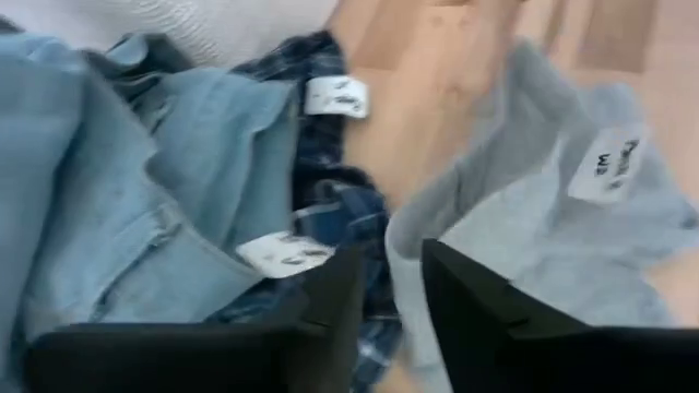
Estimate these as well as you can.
the spot at (x=471, y=316) depth from viewpoint: 69 mm
closer to viewer the spot at (x=573, y=91) vs the grey garment located at (x=524, y=218): the grey garment located at (x=524, y=218)
Distance (the plaid garment located at (x=327, y=197), the grey garment located at (x=524, y=218)): 120 mm
deeper object, the plaid garment located at (x=327, y=197) vs the spot at (x=204, y=214): the plaid garment located at (x=327, y=197)
